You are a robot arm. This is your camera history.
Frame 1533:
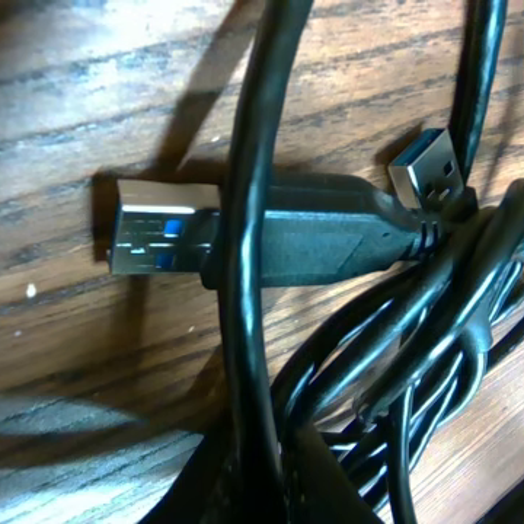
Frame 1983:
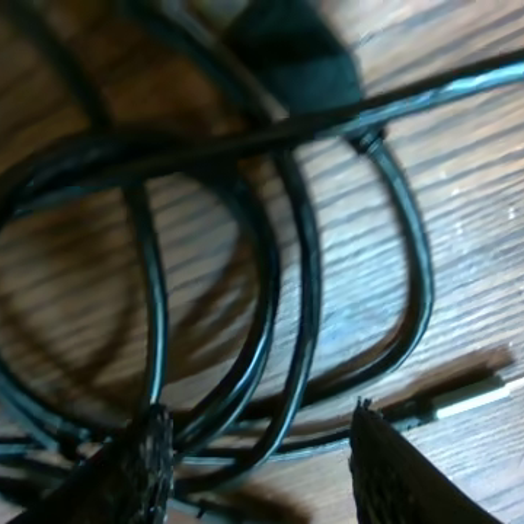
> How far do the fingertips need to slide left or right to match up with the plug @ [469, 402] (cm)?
Right 6.1cm
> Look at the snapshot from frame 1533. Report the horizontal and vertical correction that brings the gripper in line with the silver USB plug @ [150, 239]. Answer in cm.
Left 1.3cm, up 4.9cm
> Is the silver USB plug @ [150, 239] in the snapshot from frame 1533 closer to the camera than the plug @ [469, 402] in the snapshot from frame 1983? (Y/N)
Y
